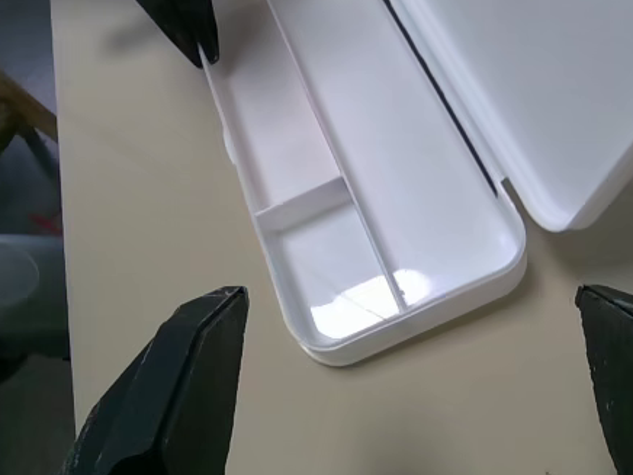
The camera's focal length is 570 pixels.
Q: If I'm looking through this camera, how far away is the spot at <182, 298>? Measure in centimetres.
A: 21.9
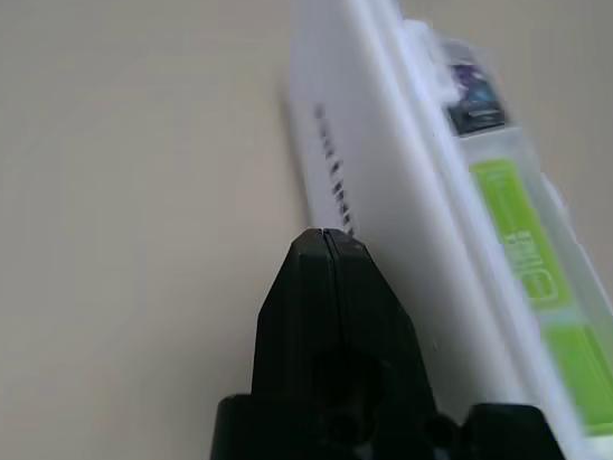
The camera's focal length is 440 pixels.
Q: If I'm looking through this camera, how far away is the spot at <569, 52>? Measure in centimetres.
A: 22.3
